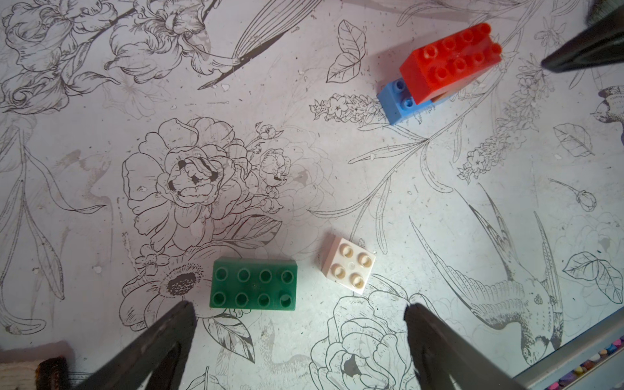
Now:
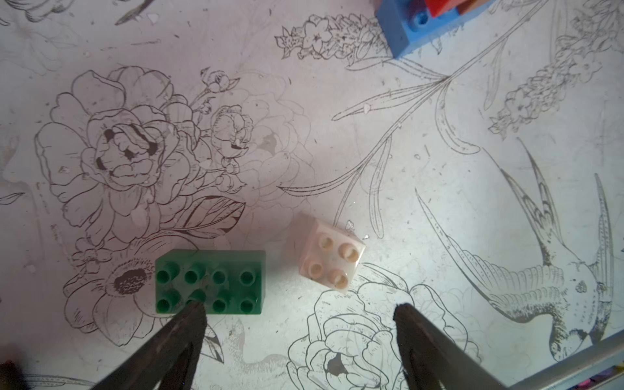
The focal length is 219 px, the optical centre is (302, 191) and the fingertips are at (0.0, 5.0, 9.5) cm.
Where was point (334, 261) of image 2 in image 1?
[354, 267]
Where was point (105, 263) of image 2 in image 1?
[163, 267]
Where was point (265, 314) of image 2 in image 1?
[293, 316]
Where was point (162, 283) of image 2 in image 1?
[220, 280]
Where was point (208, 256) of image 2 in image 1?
[254, 261]
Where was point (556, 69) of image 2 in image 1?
[498, 139]
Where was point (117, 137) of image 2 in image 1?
[188, 166]
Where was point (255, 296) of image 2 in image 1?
[292, 294]
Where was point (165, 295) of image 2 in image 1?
[220, 290]
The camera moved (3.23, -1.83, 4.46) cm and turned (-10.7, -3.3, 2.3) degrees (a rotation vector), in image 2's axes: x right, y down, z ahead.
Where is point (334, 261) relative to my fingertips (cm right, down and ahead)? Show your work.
Same point in image 1: (354, 267)
Lens distortion: small
Without the rotation = (354, 267) rotated by (10.7, 3.3, -2.3) degrees = (367, 222)
Parallax in y = 222 - 261 = -39 px
Pixels from centre = 222 - 191 = 31 px
Depth = (focal length × move down - pixels from centre × move ahead) / parallax = (219 × (-1.83) - 31 × 4.46) / (-39) = (-400.77 - 138.26) / (-39) = -539.03 / (-39) = 13.8 cm
Right of the camera ≈ 2.1 cm
Down from the camera ≈ 4.1 cm
From the fingertips = (right, down, depth) - fingertips = (2.1, 4.1, 13.8) - (0.0, 5.0, 9.5) = (2.1, -0.9, 4.3) cm
Between the fingers? no
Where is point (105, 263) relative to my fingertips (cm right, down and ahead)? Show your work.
Same point in image 1: (163, 267)
Lens distortion: small
Without the rotation = (163, 267) rotated by (10.7, 3.3, -2.3) degrees = (188, 227)
Parallax in x = 188 - 105 = 83 px
Pixels from centre = 188 - 302 = -114 px
Depth = (focal length × move right - pixels from centre × move ahead) / parallax = (219 × 3.23 - (-114) × 4.46) / 83 = (707.37 - (-508.44)) / 83 = 1215.81 / 83 = 14.6 cm
Right of the camera ≈ -13.1 cm
Down from the camera ≈ 4.5 cm
From the fingertips = (right, down, depth) - fingertips = (-13.1, 4.5, 14.6) - (0.0, 5.0, 9.5) = (-13.1, -0.5, 5.1) cm
Between the fingers? no
